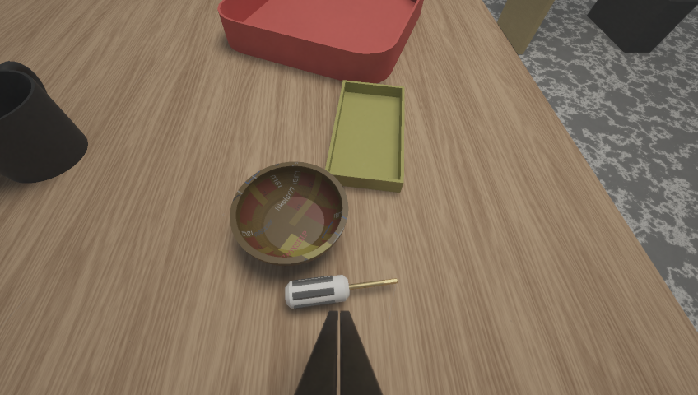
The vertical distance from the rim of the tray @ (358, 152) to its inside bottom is 0.5 in.
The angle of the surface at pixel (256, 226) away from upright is 46 degrees.
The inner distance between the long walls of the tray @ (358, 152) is 2.4 in.
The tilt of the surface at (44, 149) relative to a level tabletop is 86 degrees.
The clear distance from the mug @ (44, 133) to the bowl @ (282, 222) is 6.3 in.
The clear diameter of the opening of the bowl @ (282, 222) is 2.9 in.
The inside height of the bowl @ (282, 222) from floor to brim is 0.9 in.
